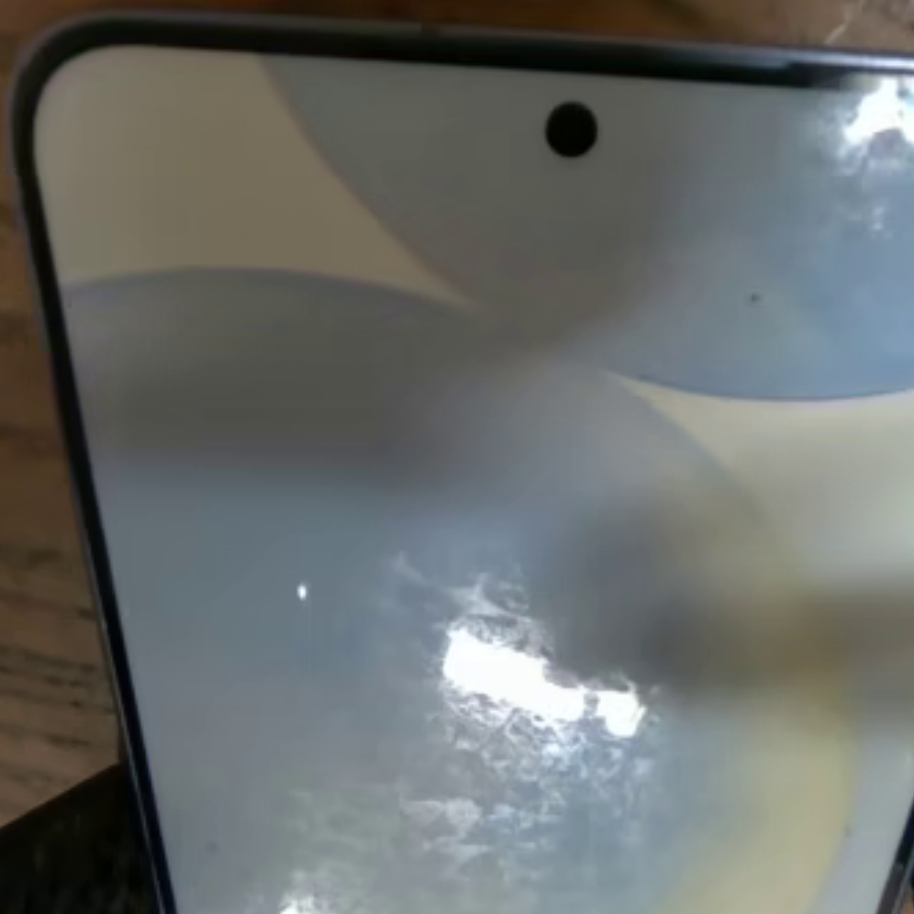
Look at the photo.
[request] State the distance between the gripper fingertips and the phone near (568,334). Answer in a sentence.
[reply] The phone near (568,334) is located 5.6 cm from the end effector's fingertips.
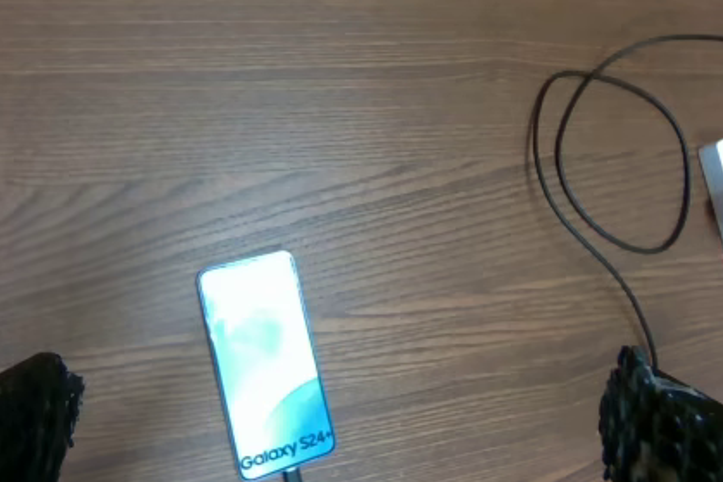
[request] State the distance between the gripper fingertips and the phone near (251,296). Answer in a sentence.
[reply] The phone near (251,296) is located 35.0 cm from the end effector's fingertips.
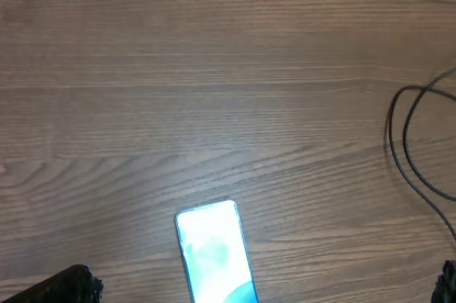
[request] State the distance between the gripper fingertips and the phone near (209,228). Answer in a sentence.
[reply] The phone near (209,228) is located 35.0 cm from the end effector's fingertips.
